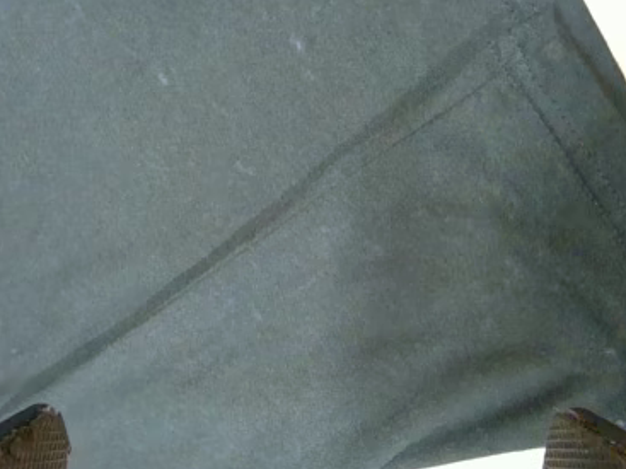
**lateral delta fingertips to the dark fabric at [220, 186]
[cm]**
Relative to the jaws, the side-to-side position of the dark fabric is 3.5 cm left.

**Guess how far the dark fabric is from the lens. [cm]**
The dark fabric has a depth from the camera of 22.4 cm.

